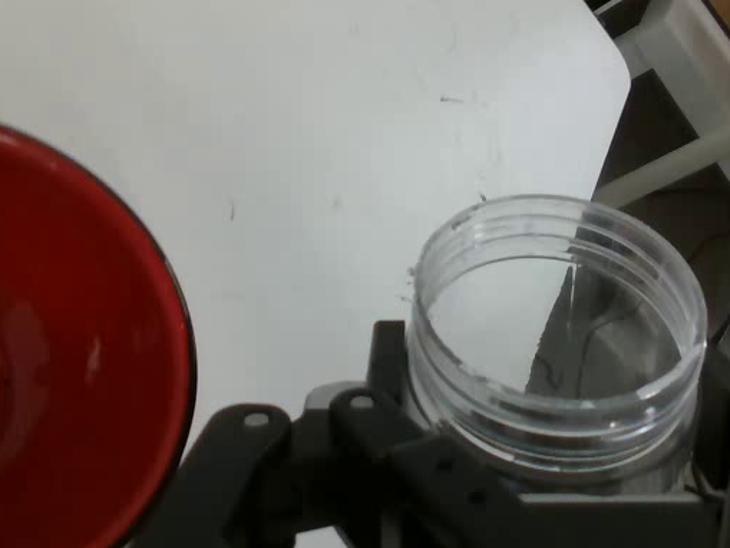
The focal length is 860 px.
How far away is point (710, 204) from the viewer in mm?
1323

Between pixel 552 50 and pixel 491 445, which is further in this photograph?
pixel 552 50

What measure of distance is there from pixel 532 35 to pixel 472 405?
1.913ft

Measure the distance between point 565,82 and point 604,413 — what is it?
58.8 cm

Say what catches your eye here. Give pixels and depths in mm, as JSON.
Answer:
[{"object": "red bowl", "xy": [36, 378], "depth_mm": 324}]

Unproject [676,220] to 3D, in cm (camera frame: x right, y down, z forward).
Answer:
(52.8, -9.2, 146.1)

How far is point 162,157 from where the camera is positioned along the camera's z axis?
406 mm

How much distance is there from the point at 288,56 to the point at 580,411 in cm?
37.5

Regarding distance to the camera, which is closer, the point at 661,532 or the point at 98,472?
the point at 661,532

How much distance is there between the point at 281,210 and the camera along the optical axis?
443 mm

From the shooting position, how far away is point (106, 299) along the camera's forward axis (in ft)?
1.042

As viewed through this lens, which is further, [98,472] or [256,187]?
[256,187]

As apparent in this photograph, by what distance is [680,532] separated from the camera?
11.3 centimetres

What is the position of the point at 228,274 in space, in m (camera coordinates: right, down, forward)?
(-0.064, 0.000, 0.409)

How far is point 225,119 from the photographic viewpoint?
440 mm

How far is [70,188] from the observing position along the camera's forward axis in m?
0.303

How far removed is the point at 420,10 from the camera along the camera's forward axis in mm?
592

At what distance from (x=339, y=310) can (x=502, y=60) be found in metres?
0.288
